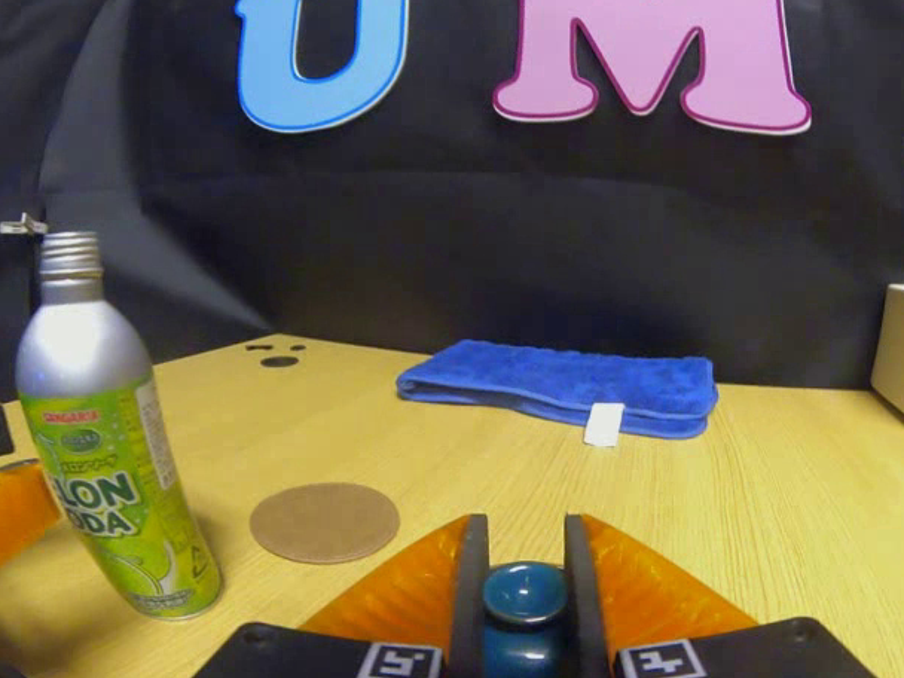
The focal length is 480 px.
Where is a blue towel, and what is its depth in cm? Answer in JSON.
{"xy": [550, 382], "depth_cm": 53.1}
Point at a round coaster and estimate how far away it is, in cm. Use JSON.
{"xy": [332, 521], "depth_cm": 26.0}
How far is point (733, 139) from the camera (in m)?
0.486
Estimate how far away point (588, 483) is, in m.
0.339
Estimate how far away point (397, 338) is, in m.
0.706
